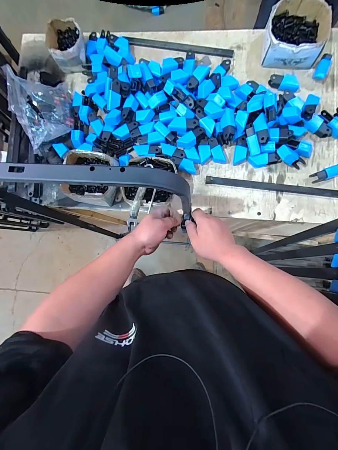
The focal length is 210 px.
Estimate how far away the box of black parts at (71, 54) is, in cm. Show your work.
Edge pixels: (65, 19), (66, 73)
True size ≈ 17.7 cm
Size in the image = √((66 − 65)² + (73 − 19)²) = 54 px
Distance from the camera = focal length × true size ÷ size in the image = 210 × 17.7 ÷ 54 = 68.8 cm
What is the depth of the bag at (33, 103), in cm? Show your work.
Edge pixels: (7, 64), (36, 152)
True size ≈ 28.5 cm
Size in the image = √((36 − 7)² + (152 − 64)²) = 93 px
Distance from the camera = focal length × true size ÷ size in the image = 210 × 28.5 ÷ 93 = 64.4 cm
